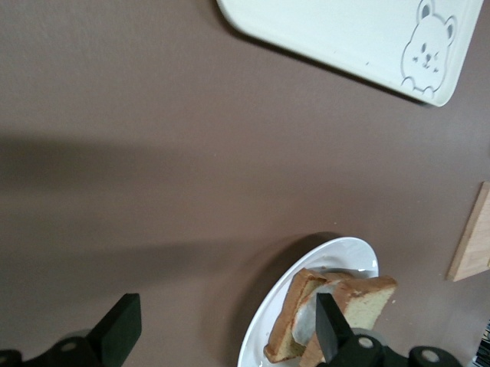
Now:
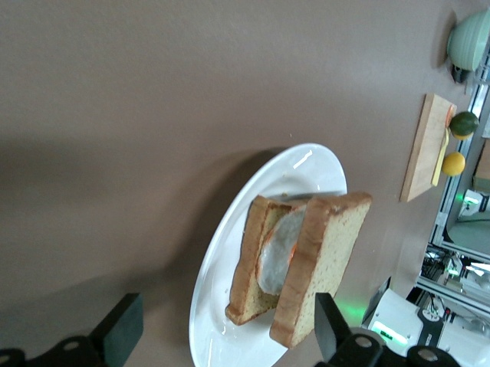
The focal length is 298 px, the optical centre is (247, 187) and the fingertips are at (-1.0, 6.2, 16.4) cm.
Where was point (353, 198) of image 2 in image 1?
[377, 284]
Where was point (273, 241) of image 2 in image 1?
[308, 304]
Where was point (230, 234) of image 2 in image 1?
[277, 293]
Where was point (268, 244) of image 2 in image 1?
[304, 306]
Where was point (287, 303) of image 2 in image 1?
[310, 354]
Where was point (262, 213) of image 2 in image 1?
[303, 282]
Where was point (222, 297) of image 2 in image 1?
[263, 338]
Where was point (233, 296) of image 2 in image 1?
[271, 339]
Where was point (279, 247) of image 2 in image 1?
[312, 310]
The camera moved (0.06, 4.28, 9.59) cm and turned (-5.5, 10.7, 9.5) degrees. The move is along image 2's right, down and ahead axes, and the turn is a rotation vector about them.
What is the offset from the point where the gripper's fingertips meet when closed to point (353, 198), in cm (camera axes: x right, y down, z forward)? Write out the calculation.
Match in image 1: (377, 284)
Lens distortion: small
With the camera's turn undone = (377, 284) rotated by (5.5, -10.7, -9.5) degrees = (324, 232)
Parallax in y = 232 − 198 = 34 px
Pixels from centre = 232 − 187 = 45 px
Depth = (focal length × move down − pixels from centre × move ahead) ÷ parallax = (298 × 4.28 − 45 × 9.59) ÷ 34 = (1275.44 − 431.55) ÷ 34 = 843.89 ÷ 34 = 24.8 cm
Right of the camera = (x − centre x) × depth ÷ focal length = (353 − 247) × 24.8 ÷ 298 = 8.8 cm
Down from the camera = (y − centre y) × depth ÷ focal length = (198 − 187) × 24.8 ÷ 298 = 0.9 cm
From the fingertips = (right, down, depth) − fingertips = (8.8, 0.9, 24.8) − (-1.0, 6.2, 16.4) = (9.8, -5.3, 8.4) cm
Would the fingertips close on that exact spot? no
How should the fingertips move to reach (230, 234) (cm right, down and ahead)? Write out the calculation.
Match in image 1: (277, 293)
Lens distortion: small
With the camera's turn undone = (277, 293) rotated by (5.5, -10.7, -9.5) degrees = (236, 260)
Parallax in y = 260 − 234 = 26 px
Pixels from centre = 260 − 187 = 73 px
Depth = (focal length × move down − pixels from centre × move ahead) ÷ parallax = (298 × 4.28 − 73 × 9.59) ÷ 26 = (1275.44 − 700.07) ÷ 26 = 575.37 ÷ 26 = 22.1 cm
Right of the camera = (x − centre x) × depth ÷ focal length = (230 − 247) × 22.1 ÷ 298 = -1.3 cm
Down from the camera = (y − centre y) × depth ÷ focal length = (234 − 187) × 22.1 ÷ 298 = 3.5 cm
From the fingertips = (right, down, depth) − fingertips = (-1.3, 3.5, 22.1) − (-1.0, 6.2, 16.4) = (-0.3, -2.7, 5.7) cm
Would the fingertips close on that exact spot? no
